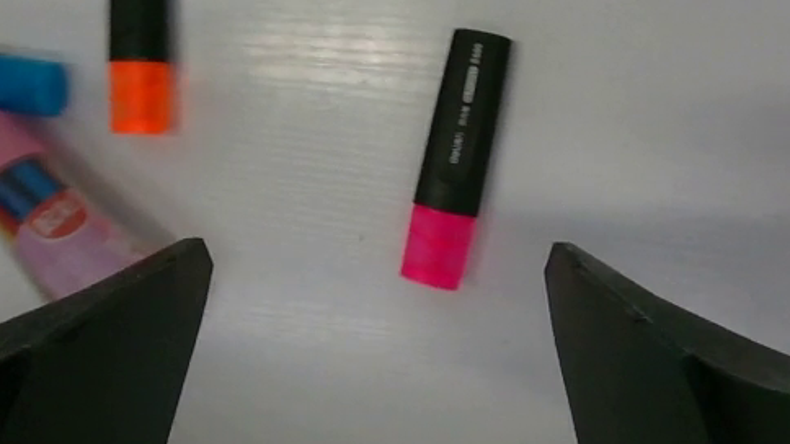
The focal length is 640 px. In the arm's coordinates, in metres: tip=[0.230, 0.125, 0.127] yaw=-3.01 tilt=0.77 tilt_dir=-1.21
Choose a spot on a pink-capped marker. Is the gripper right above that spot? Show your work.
Pink-capped marker: at (454, 155)
Going straight down, the gripper lands at: (445, 188)
Gap right in the image ~ 0.003 m
Gap up in the image ~ 0.013 m
Image right, in the arm's axes = (cos(yaw), sin(yaw)) = (cos(-3.01), sin(-3.01)) = (-0.991, -0.131)
Image up, in the arm's axes = (-sin(yaw), cos(yaw)) = (0.131, -0.991)
Move = gap right * image right + gap up * image up = 0.003 * (-0.991, -0.131) + 0.013 * (0.131, -0.991) = (-0.001, -0.013) m
Target = tip + move = (0.230, 0.125) + (-0.001, -0.013) = (0.229, 0.112) m
Distance to move = sqrt((-0.001)**2 + (-0.013)**2) = 0.013 m
Lined up (within 0.02 m)? 0.013 < 0.02, so yes
